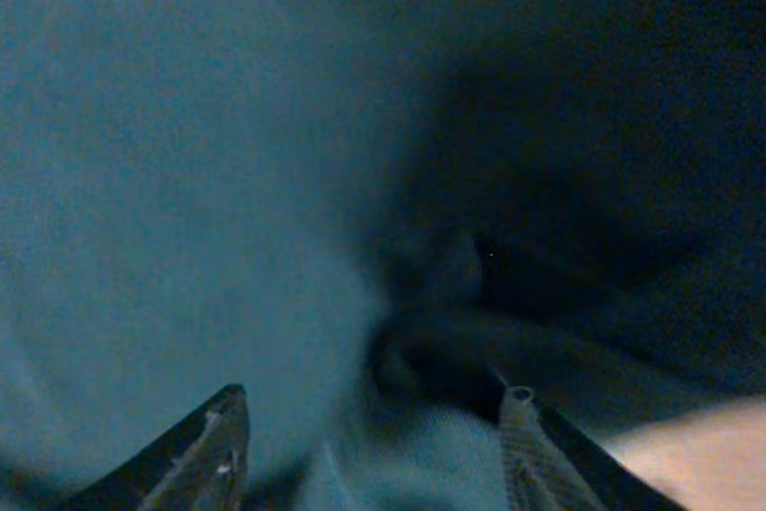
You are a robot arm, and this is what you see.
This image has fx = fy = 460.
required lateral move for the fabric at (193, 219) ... left
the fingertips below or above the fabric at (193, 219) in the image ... below
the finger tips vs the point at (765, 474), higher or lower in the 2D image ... higher
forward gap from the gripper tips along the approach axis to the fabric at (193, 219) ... 0.067 m
